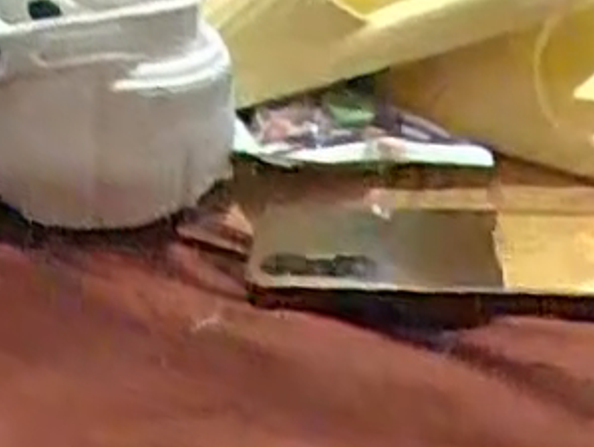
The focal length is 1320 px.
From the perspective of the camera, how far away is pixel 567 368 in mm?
458

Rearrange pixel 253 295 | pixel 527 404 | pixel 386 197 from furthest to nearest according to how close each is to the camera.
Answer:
1. pixel 386 197
2. pixel 253 295
3. pixel 527 404

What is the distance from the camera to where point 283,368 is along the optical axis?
46.1 cm

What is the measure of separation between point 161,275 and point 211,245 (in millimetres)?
26

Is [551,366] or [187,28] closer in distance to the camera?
[551,366]

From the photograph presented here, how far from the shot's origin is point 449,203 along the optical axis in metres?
0.562

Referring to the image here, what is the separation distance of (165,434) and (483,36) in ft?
0.794

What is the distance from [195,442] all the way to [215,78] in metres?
0.171

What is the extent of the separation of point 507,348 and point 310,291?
7.6 centimetres

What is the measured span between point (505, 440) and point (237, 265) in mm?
145

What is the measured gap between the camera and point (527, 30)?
1.889ft

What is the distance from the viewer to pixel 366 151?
58.2cm

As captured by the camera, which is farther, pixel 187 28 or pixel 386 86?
pixel 386 86

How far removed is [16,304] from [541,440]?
0.679ft

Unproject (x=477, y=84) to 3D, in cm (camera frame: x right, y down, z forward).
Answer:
(8.0, -6.1, 59.4)

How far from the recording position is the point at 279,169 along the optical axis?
22.67 inches

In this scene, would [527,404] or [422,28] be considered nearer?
[527,404]

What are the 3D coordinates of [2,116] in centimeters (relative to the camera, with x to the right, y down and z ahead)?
(-12.0, -4.4, 53.7)

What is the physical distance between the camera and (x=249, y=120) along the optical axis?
0.609 metres

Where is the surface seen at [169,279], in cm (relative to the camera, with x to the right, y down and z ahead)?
(-5.0, 2.2, 52.3)

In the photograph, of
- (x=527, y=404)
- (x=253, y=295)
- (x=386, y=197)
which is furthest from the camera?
(x=386, y=197)

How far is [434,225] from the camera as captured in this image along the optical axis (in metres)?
0.550

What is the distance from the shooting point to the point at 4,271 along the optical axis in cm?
53.0
